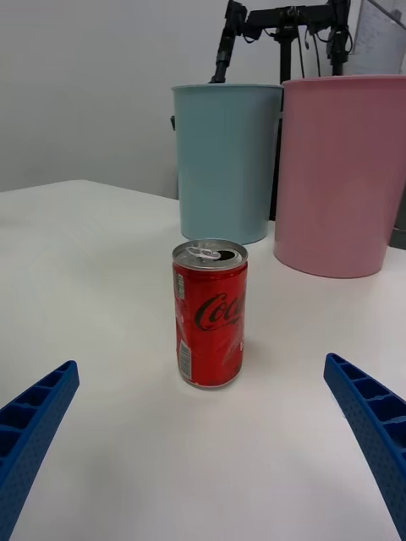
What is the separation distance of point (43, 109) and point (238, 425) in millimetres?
1498

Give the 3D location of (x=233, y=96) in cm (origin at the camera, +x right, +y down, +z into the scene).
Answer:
(4.4, -22.4, 41.9)

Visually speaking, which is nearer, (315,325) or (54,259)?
(315,325)

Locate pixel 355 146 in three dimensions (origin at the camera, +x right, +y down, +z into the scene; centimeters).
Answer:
(16.3, -13.2, 34.4)

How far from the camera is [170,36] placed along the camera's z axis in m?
1.697

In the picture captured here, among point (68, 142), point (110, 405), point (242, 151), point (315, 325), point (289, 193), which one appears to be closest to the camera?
point (110, 405)

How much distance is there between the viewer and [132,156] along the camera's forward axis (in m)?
1.727

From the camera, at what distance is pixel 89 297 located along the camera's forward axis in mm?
379

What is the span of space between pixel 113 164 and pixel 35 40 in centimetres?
56.6

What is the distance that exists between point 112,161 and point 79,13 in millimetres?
588

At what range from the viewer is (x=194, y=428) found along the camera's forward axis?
222 millimetres

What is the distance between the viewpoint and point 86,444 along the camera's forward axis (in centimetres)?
21.2

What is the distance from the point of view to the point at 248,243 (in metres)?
0.523

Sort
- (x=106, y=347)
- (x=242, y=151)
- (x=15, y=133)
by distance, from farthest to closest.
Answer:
(x=15, y=133) → (x=242, y=151) → (x=106, y=347)

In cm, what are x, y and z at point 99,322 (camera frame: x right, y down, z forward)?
(-10.1, 5.0, 33.5)

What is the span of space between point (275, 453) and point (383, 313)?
0.215m

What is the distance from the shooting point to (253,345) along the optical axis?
0.301 m

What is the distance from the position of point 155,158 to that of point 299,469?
1.840 meters

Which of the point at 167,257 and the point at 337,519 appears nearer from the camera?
the point at 337,519

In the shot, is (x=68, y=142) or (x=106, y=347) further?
(x=68, y=142)

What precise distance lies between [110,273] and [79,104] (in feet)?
4.301

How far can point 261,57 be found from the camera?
91.18 inches

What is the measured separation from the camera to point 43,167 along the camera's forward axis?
4.581ft
